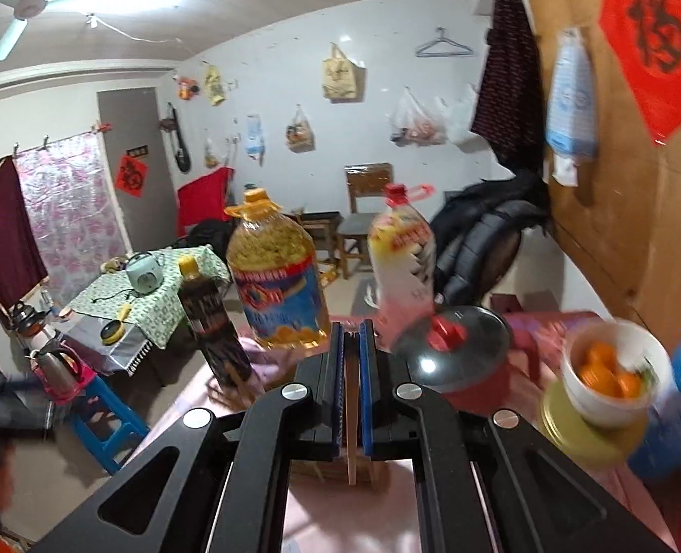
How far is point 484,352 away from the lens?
0.353 metres

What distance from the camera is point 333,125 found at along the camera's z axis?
7.452 ft

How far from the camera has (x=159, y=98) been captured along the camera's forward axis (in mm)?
2430

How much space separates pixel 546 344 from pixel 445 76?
2139mm

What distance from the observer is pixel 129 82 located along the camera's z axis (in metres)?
1.996

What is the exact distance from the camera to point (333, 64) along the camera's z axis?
1.875 meters

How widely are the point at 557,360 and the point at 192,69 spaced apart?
3347mm

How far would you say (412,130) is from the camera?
2084 millimetres

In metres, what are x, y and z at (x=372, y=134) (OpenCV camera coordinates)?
(0.245, -1.100, 2.231)

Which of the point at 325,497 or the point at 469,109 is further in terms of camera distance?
the point at 469,109

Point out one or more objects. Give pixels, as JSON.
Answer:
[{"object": "glass lid", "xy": [453, 348]}, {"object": "thin pale wooden stick", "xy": [352, 454]}]

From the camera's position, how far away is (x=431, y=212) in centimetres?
241.5

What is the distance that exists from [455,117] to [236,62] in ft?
6.372

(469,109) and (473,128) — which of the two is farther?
(469,109)

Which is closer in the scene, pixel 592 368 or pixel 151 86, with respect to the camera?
pixel 592 368

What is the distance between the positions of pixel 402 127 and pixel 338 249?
1.080 m

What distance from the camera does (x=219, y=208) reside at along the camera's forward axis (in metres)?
2.563

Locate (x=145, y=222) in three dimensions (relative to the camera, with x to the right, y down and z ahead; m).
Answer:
(-1.858, -0.474, 2.507)
